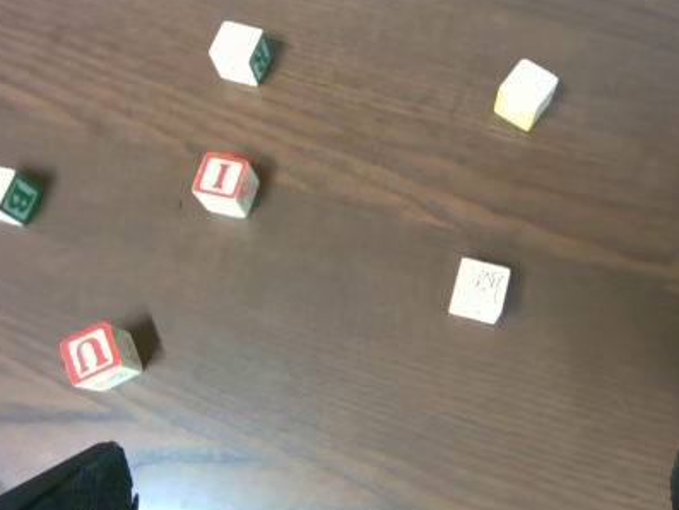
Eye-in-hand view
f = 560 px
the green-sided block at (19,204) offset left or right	Left 26.0 centimeters.
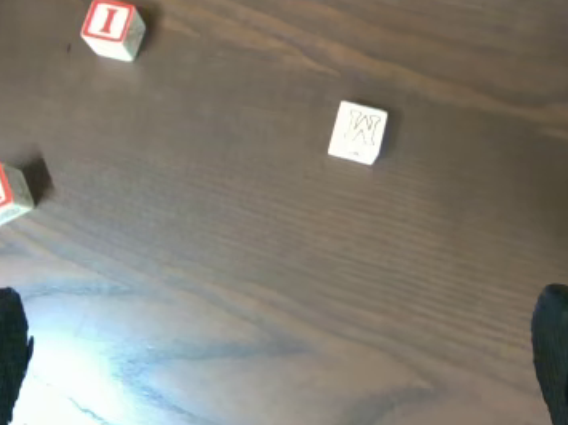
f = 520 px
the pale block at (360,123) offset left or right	Right 5.4 centimeters.
